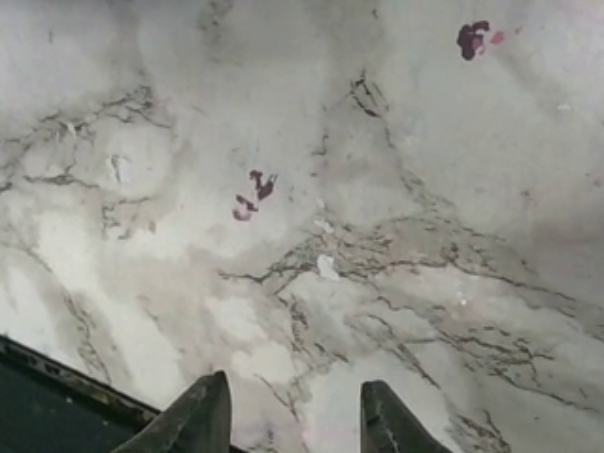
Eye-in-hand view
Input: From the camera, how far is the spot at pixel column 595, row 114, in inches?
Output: roughly 6.7 inches
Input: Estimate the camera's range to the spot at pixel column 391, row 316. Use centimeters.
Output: roughly 21.0 centimeters
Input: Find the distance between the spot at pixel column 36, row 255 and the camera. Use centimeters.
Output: roughly 31.3 centimeters
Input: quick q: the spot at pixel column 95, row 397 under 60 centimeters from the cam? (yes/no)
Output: yes
